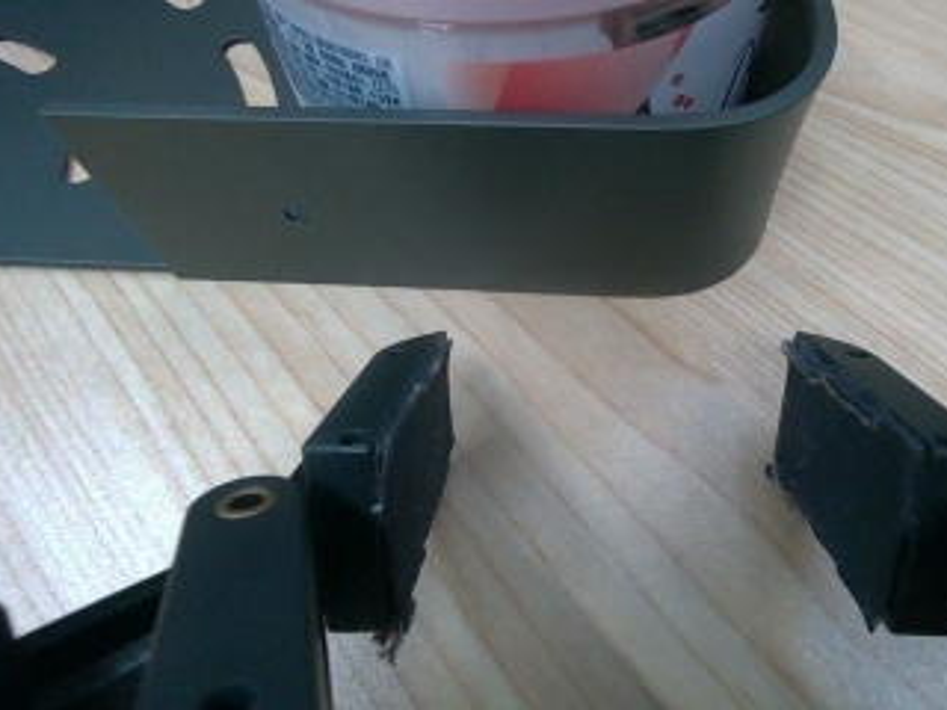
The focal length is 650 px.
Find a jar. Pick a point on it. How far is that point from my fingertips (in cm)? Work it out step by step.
Where the fingertips would meet: pixel (603, 392), depth ≈ 11.2 cm
Jar: pixel (489, 57), depth ≈ 8.7 cm
Forward = object depth - fingertip depth = 8.7 - 11.2 = -2.5 cm
Right of the fingertips ≈ -1.7 cm
Down from the fingertips ≈ -4.7 cm
Total distance = sqrt(forward^2 + right^2 + down^2) = sqrt((-2.5)^2 + (-1.7)^2 + (-4.7)^2) = 5.6 cm
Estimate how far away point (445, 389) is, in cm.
8.9
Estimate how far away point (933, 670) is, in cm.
9.2
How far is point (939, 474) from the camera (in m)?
0.06
